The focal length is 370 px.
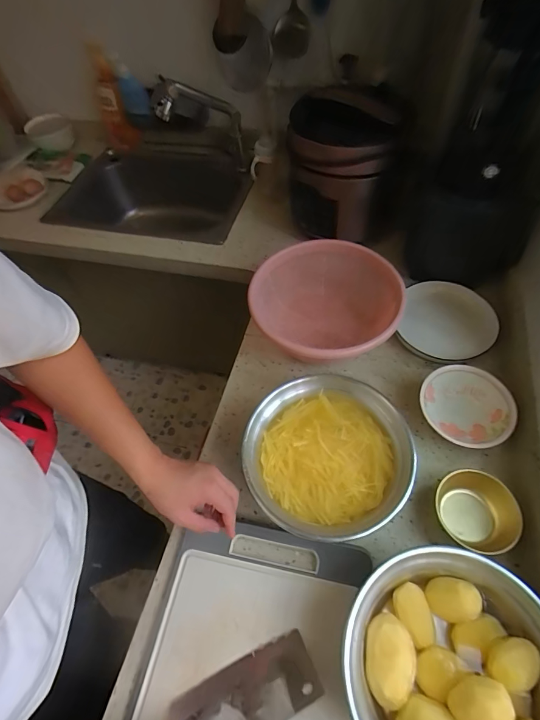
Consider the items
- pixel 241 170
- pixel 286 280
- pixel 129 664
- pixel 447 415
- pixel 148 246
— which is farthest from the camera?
pixel 241 170

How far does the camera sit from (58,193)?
3.841 feet

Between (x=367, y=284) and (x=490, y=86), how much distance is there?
0.361 meters

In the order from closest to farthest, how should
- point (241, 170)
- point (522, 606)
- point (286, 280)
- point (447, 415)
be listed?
1. point (522, 606)
2. point (447, 415)
3. point (286, 280)
4. point (241, 170)

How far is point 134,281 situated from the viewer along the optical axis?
105.2 centimetres

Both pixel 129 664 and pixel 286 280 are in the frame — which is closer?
pixel 129 664

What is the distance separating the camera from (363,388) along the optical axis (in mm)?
606

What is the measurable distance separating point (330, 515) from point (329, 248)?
20.77 inches

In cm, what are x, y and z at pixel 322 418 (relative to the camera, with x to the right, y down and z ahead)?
(8.9, 9.9, 61.8)

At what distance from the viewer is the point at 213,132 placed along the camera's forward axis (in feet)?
3.601

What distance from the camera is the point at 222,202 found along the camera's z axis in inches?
48.23

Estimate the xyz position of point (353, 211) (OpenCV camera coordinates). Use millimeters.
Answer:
(193, -343, 859)

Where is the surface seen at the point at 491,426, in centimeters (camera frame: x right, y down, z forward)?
(38.2, 11.5, 62.7)

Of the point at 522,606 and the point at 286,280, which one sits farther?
the point at 286,280

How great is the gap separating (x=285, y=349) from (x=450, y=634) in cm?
51.4

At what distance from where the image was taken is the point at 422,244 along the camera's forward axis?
0.863 m

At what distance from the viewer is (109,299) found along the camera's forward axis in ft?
3.723

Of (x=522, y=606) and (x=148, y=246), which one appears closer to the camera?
(x=522, y=606)

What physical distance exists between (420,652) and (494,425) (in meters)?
0.363

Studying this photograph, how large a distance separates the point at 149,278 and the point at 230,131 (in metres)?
0.480

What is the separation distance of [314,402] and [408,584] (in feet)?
0.969

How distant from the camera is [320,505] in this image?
0.543m

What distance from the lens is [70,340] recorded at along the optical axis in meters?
0.397
